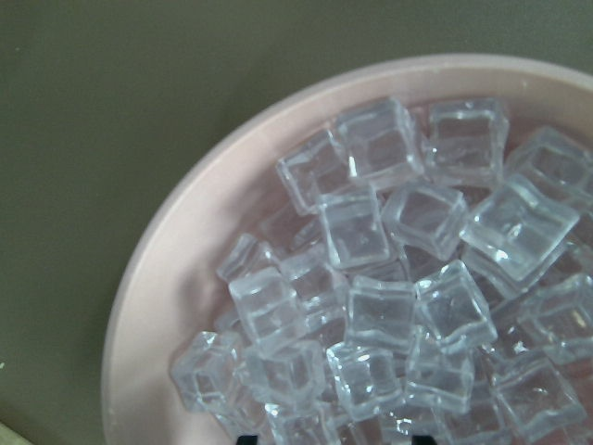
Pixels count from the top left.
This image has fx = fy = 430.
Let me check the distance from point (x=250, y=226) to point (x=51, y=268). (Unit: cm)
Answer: 12.4
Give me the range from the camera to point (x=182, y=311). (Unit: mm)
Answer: 161
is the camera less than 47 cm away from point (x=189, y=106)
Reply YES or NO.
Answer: YES
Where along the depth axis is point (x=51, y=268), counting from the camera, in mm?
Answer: 227
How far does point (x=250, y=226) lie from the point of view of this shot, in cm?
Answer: 17.7
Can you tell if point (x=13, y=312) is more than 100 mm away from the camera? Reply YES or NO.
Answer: YES
